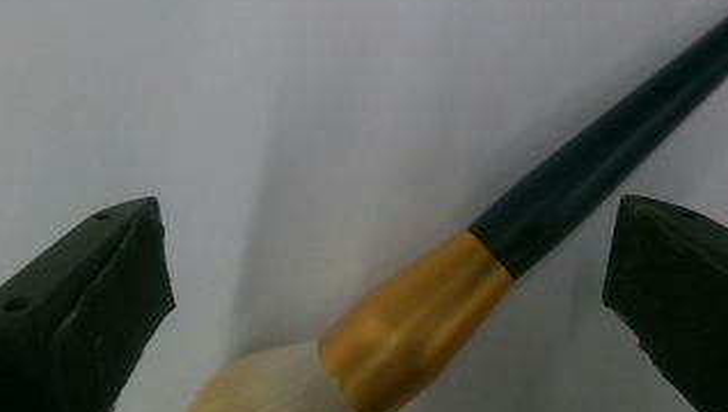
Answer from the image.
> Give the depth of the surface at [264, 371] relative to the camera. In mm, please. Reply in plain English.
The z-distance from the camera to the surface at [264, 371] is 117 mm.
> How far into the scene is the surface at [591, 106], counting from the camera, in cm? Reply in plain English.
Along the camera's viewing axis, the surface at [591, 106] is 13.4 cm out.
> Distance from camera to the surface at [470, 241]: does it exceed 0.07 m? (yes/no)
Yes
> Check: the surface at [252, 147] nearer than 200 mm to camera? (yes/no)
Yes
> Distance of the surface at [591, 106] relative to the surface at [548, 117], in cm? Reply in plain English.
The vector from the surface at [548, 117] to the surface at [591, 106] has a length of 1.1 cm.
